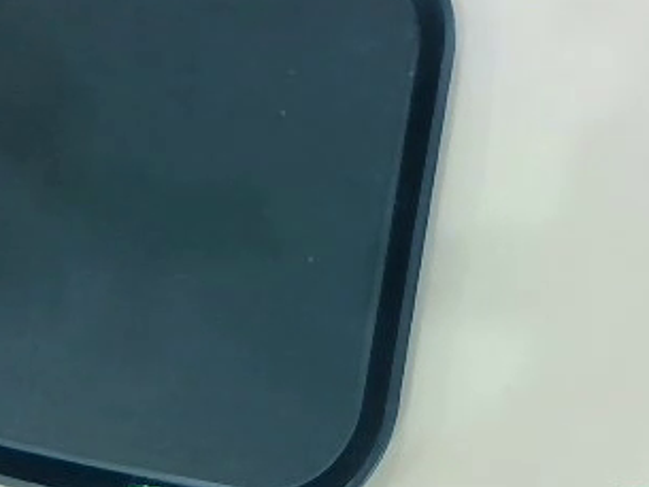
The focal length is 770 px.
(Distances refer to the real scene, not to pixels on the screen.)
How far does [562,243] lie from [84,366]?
0.208m

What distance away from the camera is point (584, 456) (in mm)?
298

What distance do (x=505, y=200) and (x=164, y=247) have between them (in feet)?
0.471

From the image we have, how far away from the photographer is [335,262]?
12.30 inches

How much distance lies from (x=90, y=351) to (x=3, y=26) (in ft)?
0.528

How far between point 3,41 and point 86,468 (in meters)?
0.199

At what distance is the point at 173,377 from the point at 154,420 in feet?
0.064

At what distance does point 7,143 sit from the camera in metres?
0.328

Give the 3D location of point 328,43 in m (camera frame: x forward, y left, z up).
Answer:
(0.326, -0.001, 0.087)

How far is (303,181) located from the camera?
318mm

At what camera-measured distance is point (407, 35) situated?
32.5 centimetres

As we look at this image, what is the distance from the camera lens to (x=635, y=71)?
322 mm

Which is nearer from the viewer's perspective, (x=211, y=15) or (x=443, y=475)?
(x=443, y=475)

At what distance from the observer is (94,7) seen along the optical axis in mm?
335

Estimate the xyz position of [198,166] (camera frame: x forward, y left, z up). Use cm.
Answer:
(32.1, 5.3, 3.3)

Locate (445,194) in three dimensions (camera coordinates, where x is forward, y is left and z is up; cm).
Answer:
(31.7, -5.0, 2.1)

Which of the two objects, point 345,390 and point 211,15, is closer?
point 345,390

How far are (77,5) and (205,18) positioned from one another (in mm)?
63

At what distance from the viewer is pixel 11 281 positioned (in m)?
0.319

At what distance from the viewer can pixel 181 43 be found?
0.330m
